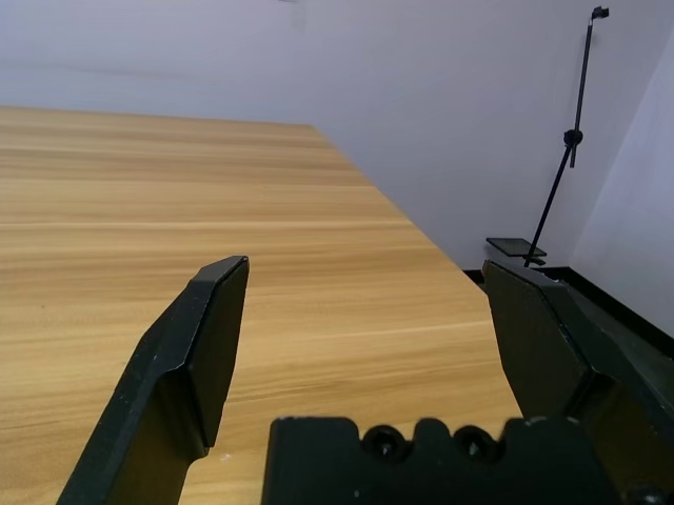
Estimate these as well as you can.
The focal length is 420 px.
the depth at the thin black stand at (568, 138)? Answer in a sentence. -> The thin black stand at (568, 138) is at a depth of 1.33 metres.
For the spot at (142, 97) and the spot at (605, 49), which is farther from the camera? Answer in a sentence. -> Of the spot at (142, 97) and the spot at (605, 49), the more distant from the viewpoint is the spot at (605, 49).
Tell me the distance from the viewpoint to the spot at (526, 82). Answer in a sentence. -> Relative to the camera, the spot at (526, 82) sits at a depth of 1.20 metres.
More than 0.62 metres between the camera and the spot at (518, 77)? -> Yes
